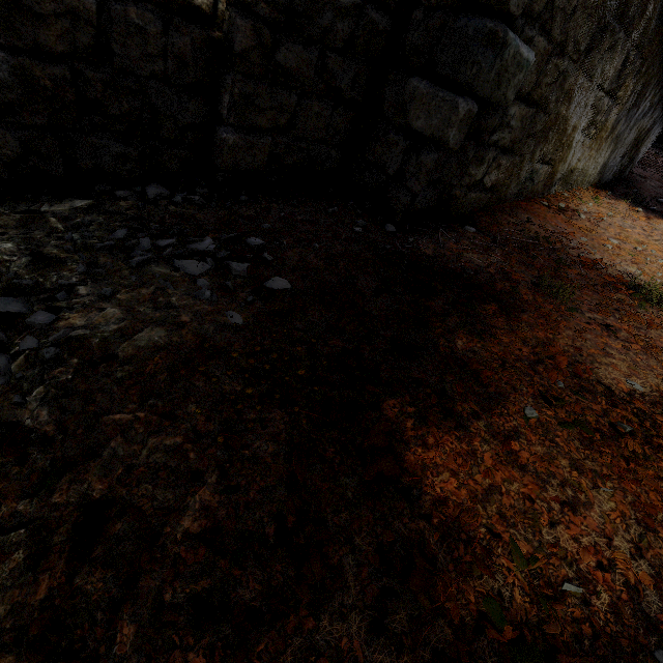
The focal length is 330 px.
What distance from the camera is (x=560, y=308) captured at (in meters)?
2.50

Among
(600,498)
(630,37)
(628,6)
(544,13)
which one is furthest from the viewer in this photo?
(630,37)

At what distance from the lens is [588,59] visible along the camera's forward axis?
3.24 meters

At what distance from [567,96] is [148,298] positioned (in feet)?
14.5

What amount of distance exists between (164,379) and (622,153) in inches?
292

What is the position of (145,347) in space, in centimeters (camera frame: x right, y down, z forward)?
(-85, 7, 152)

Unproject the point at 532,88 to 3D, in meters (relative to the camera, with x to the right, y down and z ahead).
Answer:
(1.85, -2.23, 3.05)

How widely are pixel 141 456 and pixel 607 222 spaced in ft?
18.3

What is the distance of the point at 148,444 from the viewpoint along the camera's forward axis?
1.23 meters

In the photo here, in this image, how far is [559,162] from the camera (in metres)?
4.31

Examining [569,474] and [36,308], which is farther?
[36,308]

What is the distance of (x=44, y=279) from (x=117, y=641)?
5.63 feet

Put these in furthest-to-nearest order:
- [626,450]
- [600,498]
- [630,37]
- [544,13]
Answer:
[630,37], [544,13], [626,450], [600,498]

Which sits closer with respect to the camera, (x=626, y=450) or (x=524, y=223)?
(x=626, y=450)

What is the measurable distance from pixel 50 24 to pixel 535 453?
358 centimetres

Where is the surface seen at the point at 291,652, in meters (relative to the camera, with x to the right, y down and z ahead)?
(-0.11, 0.89, 0.92)

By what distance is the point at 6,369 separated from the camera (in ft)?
4.44

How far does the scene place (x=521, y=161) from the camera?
3752 mm

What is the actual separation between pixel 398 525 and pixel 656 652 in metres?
0.84

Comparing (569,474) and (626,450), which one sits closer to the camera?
(569,474)

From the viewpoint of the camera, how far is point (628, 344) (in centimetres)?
224

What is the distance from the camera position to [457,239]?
321 centimetres

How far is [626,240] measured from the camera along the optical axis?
4.04m
